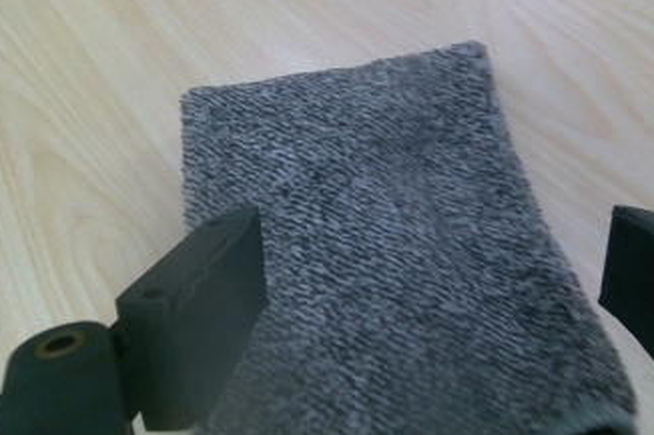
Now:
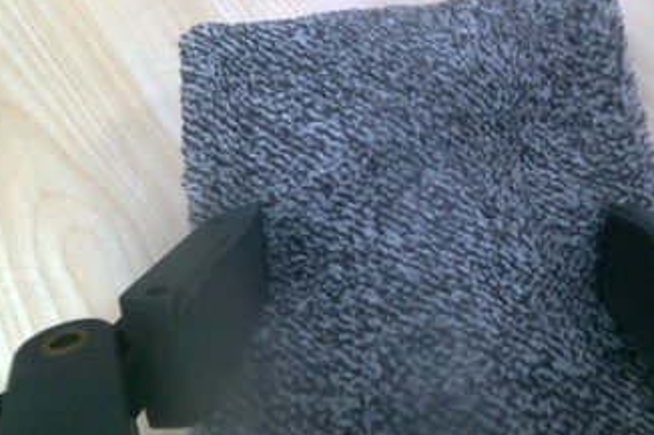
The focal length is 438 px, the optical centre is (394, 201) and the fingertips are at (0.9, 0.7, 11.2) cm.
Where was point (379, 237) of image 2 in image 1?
[324, 224]
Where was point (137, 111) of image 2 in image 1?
[147, 152]
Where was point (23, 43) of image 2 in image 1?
[58, 107]
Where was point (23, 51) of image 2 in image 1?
[59, 113]
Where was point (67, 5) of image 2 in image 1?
[91, 77]
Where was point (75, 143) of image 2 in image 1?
[101, 178]
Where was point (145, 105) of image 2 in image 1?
[153, 148]
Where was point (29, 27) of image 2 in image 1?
[63, 95]
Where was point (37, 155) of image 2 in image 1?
[72, 189]
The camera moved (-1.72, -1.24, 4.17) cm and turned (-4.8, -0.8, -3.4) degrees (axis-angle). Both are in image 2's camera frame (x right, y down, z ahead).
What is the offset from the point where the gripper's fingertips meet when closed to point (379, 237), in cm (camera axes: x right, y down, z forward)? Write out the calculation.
Match in image 1: (324, 224)
Lens distortion: small
Without the rotation = (324, 224) rotated by (4.8, 0.8, 3.4) degrees = (330, 183)
Shift in y = 183 - 237 = -54 px
Pixels from centre = 183 - 201 = -18 px
Depth = (focal length × move down - pixels from centre × move ahead) / shift = (438 × (-1.24) - (-18) × 4.17) / (-54) = (-543.12 - (-75.06)) / (-54) = -468.06 / (-54) = 8.7 cm
Right of the camera = (x - centre x) × depth / focal length = (379 - 394) × 8.7 / 438 = -0.3 cm
Down from the camera = (y - centre y) × depth / focal length = (237 - 201) × 8.7 / 438 = 0.7 cm
Offset = (right, down, depth) - fingertips = (-0.3, 0.7, 8.7) - (0.9, 0.7, 11.2) = (-1.2, 0.0, -2.5) cm
Would closing now pinch that exact spot? yes
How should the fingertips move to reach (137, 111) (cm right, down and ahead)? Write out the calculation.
Match in image 1: (147, 152)
Lens distortion: small
Without the rotation = (147, 152) rotated by (4.8, 0.8, 3.4) degrees = (156, 100)
Shift in x = 156 - 137 = 19 px
Pixels from centre = 156 - 394 = -238 px
Depth = (focal length × move right - pixels from centre × move ahead) / shift = (438 × (-1.72) - (-238) × 4.17) / 19 = (-753.36 - (-992.46)) / 19 = 239.1 / 19 = 12.6 cm
Right of the camera = (x - centre x) × depth / focal length = (137 - 394) × 12.6 / 438 = -7.4 cm
Down from the camera = (y - centre y) × depth / focal length = (111 - 201) × 12.6 / 438 = -2.6 cm
Offset = (right, down, depth) - fingertips = (-7.4, -2.6, 12.6) - (0.9, 0.7, 11.2) = (-8.3, -3.3, 1.4) cm
Would closing now pinch that exact spot? no
